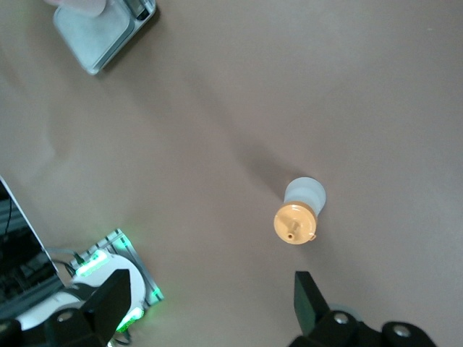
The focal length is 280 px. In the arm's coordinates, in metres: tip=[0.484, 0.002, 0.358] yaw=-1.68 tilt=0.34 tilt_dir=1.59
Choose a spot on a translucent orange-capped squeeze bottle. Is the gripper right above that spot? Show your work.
Translucent orange-capped squeeze bottle: at (294, 222)
Going straight down, the gripper lands at: (291, 176)
Error right in the picture: about 0.024 m
Error up in the picture: about -0.031 m
Picture right, in the arm's axes = (cos(yaw), sin(yaw)) = (cos(-1.68), sin(-1.68)) = (-0.109, -0.994)
Picture up, in the arm's axes = (-sin(yaw), cos(yaw)) = (0.994, -0.109)
Move = error right * picture right + error up * picture up = 0.024 * (-0.109, -0.994) + (-0.031) * (0.994, -0.109) = (-0.033, -0.020) m
Goal = tip + move = (0.484, 0.002) + (-0.033, -0.020) = (0.451, -0.018) m
Length of the move = sqrt((-0.033)^2 + (-0.020)^2) = 0.039 m
Lined up (within 0.02 m)? 0.039 >= 0.02, so no
